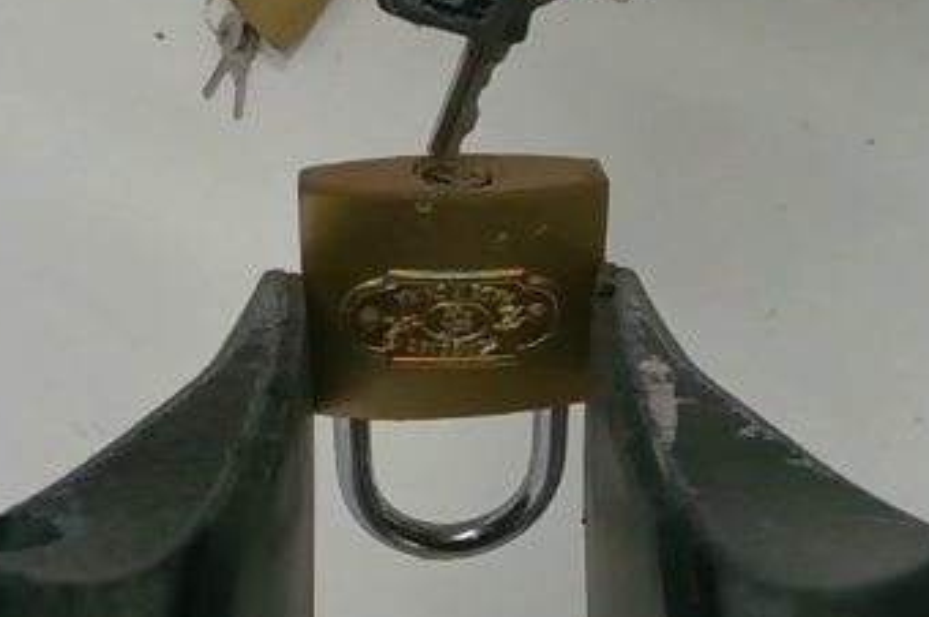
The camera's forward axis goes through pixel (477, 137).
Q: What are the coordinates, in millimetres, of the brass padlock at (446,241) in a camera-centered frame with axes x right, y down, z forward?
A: (-4, 12, 136)
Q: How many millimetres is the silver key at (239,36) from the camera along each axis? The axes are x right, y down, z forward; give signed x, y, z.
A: (-112, -47, 553)
